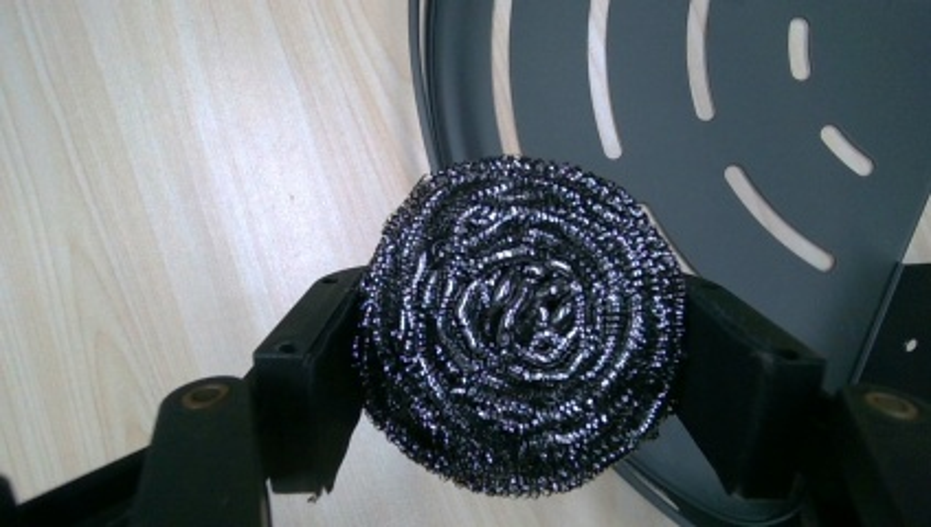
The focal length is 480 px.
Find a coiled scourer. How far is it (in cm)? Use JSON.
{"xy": [519, 350], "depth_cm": 7.8}
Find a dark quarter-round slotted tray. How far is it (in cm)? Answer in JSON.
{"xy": [767, 106], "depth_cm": 19.3}
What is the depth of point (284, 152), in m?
0.206
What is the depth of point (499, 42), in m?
0.200
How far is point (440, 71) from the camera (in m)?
0.199
